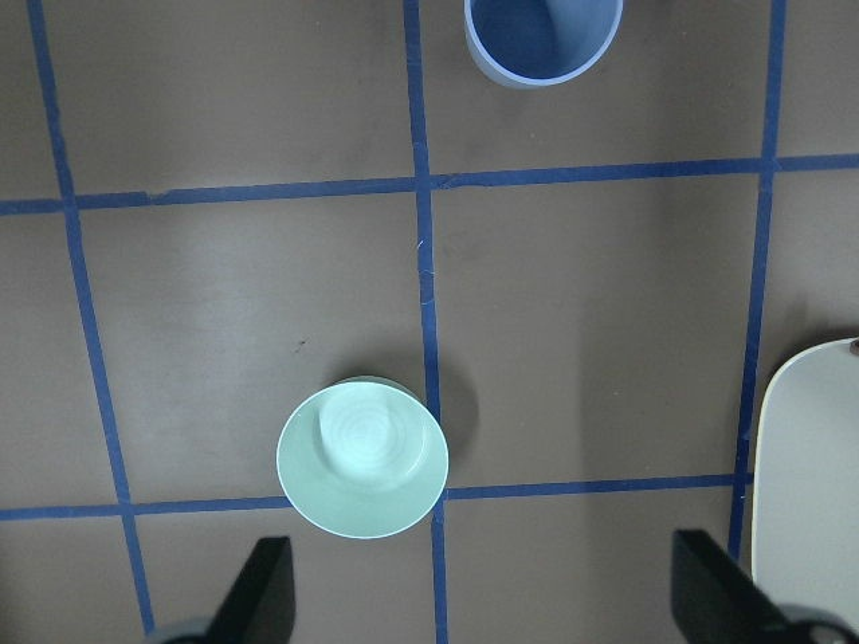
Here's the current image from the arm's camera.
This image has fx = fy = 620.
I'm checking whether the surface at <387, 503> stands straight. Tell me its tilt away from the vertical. approximately 17°
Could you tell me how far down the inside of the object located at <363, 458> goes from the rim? approximately 1.6 in
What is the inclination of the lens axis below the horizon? approximately 75°
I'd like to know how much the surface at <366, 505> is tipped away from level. approximately 73°
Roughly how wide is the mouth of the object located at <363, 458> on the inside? approximately 4.3 in
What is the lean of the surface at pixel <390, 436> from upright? approximately 87°
